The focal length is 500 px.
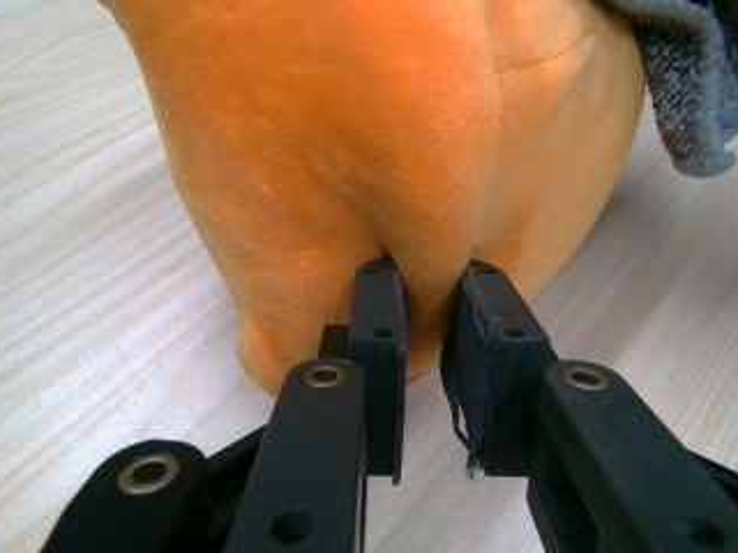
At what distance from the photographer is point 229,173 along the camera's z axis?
10.2cm

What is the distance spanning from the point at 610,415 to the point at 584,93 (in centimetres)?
8.0

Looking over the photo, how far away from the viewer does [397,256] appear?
91mm

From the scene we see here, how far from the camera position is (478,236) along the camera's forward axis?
0.312 ft

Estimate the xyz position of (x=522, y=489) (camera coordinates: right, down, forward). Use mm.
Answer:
(40, 56, 130)

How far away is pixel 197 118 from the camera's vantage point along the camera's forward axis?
0.10 m

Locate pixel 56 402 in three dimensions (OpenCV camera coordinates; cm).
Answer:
(-8.5, 3.4, 13.7)

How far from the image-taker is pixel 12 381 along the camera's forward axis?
14.0 centimetres

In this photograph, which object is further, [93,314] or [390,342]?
[93,314]

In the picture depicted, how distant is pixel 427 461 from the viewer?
0.437 ft

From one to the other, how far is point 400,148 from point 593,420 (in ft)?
0.19

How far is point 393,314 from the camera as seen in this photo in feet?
0.26

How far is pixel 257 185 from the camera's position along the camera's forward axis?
0.10 m

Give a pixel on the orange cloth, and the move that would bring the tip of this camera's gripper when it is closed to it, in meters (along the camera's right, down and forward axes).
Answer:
(379, 148), offset (-0.011, -0.031, -0.020)

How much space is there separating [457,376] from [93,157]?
0.552 feet

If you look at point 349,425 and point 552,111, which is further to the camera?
point 552,111

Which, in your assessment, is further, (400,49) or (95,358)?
(95,358)

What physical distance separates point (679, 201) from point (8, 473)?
0.783 feet
